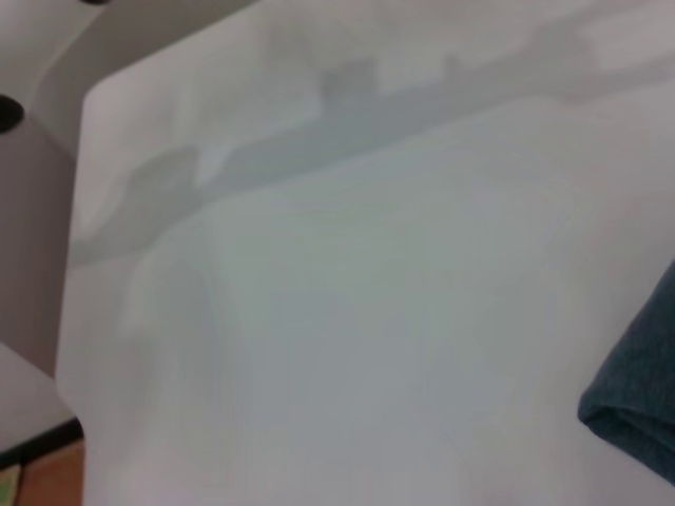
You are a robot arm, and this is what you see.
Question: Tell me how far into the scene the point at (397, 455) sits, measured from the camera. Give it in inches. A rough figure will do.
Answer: 11 inches.

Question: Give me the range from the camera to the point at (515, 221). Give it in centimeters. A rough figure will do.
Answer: 33 centimeters.

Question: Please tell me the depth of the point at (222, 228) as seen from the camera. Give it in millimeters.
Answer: 420 millimeters.

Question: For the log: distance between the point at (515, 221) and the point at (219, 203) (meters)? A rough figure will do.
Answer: 0.21 meters.

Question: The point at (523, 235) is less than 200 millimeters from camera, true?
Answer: No.

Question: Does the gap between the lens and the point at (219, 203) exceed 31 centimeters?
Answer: Yes.

